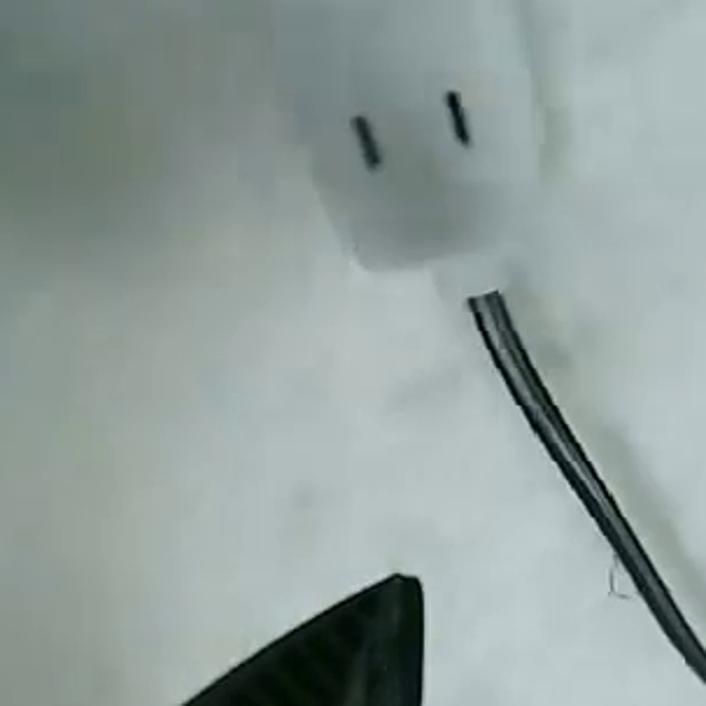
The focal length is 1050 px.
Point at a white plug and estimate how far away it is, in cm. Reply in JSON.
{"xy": [397, 31], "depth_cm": 14.0}
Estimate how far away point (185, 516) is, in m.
0.188
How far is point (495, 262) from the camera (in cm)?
15.7
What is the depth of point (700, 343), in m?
0.162
